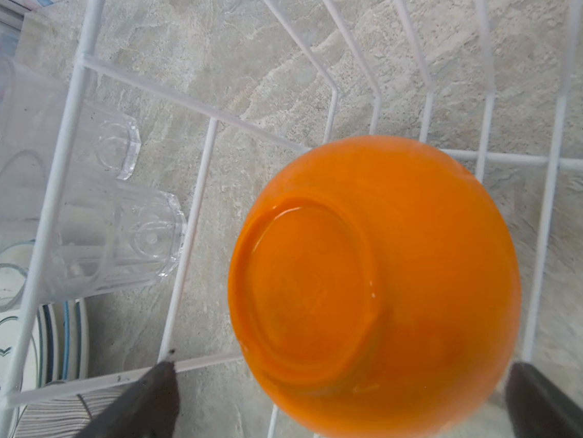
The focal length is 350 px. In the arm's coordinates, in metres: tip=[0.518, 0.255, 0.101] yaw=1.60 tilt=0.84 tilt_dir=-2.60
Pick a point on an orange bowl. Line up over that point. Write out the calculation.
Orange bowl: pixel (372, 293)
Spot straight below the gripper: (339, 382)
Error right in the image ≈ 0.011 m
Error up in the image ≈ 0.022 m
Image right, in the arm's axes = (cos(yaw), sin(yaw)) = (cos(1.60), sin(1.60)) = (-0.029, 1.000)
Image up, in the arm's axes = (-sin(yaw), cos(yaw)) = (-1.000, -0.029)
Move = error right * image right + error up * image up = 0.011 * (-0.029, 1.000) + 0.022 * (-1.000, -0.029) = (-0.022, 0.010) m
Goal = tip + move = (0.518, 0.255) + (-0.022, 0.010) = (0.496, 0.265) m
Length of the move = sqrt((-0.022)^2 + 0.010^2) = 0.024 m
Lined up already (within 0.02 m)? 0.024 >= 0.02, so no
